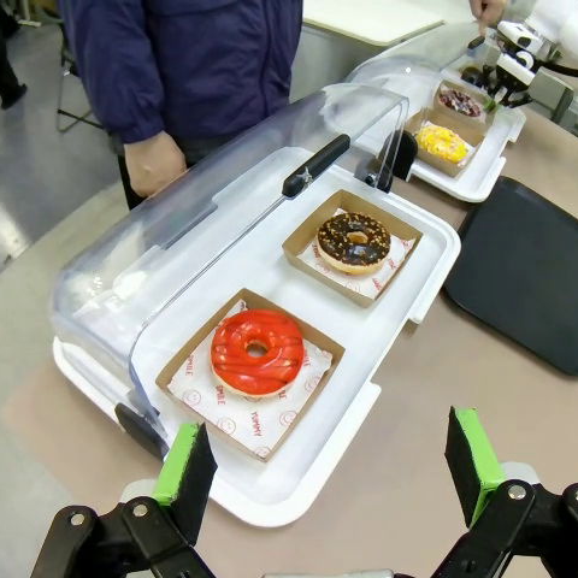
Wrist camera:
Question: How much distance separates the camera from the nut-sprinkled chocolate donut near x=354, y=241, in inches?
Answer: about 21.3 in

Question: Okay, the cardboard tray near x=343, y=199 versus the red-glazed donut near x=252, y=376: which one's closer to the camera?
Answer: the red-glazed donut

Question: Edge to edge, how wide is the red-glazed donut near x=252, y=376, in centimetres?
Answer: about 9.2 cm

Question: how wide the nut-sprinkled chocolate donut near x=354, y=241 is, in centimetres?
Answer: about 9.1 cm

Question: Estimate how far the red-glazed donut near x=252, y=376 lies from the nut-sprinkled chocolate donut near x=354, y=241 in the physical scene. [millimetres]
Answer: about 229 mm

